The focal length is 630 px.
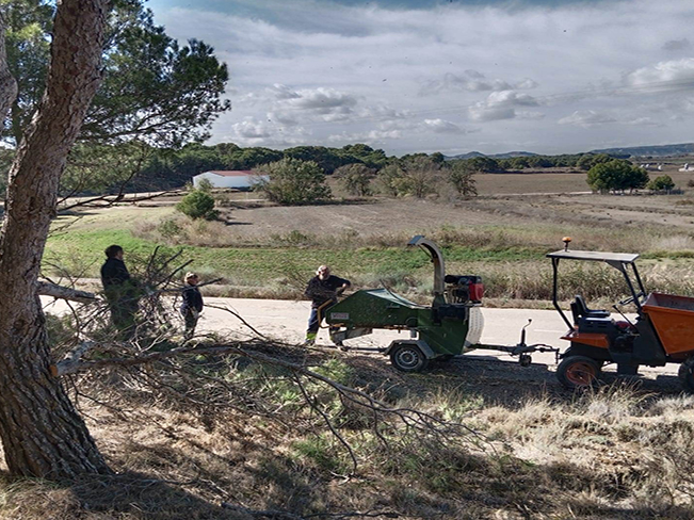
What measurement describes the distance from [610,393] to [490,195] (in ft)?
214

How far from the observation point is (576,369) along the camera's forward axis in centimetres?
796

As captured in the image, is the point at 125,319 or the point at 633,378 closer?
the point at 125,319

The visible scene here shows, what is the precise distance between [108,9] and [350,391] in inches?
106

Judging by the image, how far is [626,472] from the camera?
16.8 ft

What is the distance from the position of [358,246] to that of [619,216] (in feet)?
80.0

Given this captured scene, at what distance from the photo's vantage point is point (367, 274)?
19.2 metres

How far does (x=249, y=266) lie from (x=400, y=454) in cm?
1814

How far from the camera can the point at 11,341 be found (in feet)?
11.2

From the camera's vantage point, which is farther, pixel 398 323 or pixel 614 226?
pixel 614 226

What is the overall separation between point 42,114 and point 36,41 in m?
7.97

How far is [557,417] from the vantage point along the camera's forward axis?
21.0 ft

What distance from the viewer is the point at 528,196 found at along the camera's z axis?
2724 inches

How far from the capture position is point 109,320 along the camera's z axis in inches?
211

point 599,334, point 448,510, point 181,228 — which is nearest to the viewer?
point 448,510

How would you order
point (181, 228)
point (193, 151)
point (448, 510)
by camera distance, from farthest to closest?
point (181, 228)
point (193, 151)
point (448, 510)

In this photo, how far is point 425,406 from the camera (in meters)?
6.65

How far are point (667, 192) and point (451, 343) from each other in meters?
73.1

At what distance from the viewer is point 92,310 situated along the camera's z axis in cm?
527

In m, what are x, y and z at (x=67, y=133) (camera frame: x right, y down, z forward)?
(-1.43, -0.65, 3.11)

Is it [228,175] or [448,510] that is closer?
[448,510]

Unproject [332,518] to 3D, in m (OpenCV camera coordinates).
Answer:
(-0.10, 1.64, 3.98)

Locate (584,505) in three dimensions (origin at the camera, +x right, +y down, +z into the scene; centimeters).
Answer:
(166, 172, 454)
